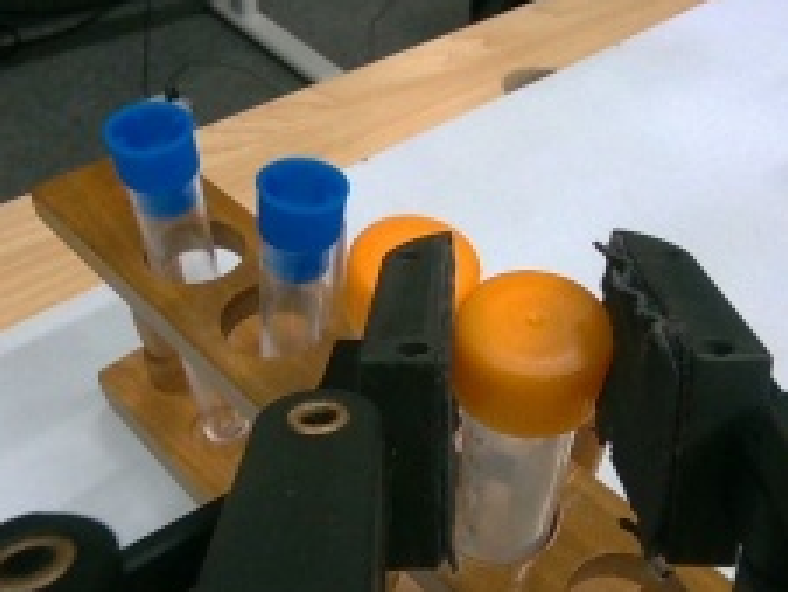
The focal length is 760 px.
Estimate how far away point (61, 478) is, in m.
0.223
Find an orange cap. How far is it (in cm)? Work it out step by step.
Pixel: (534, 334)
Edge pixels: (525, 436), (539, 276)
Apparent size = √((539 - 525)² + (436 - 276)²) = 161 px
Actual size ≈ 2.0 cm
Distance from the camera = focal length · actual size / apparent size = 760 · 2.0 / 161 = 9.4 cm
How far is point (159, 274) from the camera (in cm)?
16.6
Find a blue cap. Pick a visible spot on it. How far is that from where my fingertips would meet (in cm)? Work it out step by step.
Where the fingertips would meet: at (523, 325), depth ≈ 11.4 cm
Blue cap: at (152, 124), depth ≈ 14.8 cm
Ahead = object depth - fingertip depth = 14.8 - 11.4 = 3.4 cm
Right of the fingertips ≈ -7.0 cm
Down from the fingertips ≈ -3.7 cm
Total distance = √(ahead² + right² + down²) = √(3.4² + (-7.0)² + (-3.7)²) = 8.6 cm
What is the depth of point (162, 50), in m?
1.659
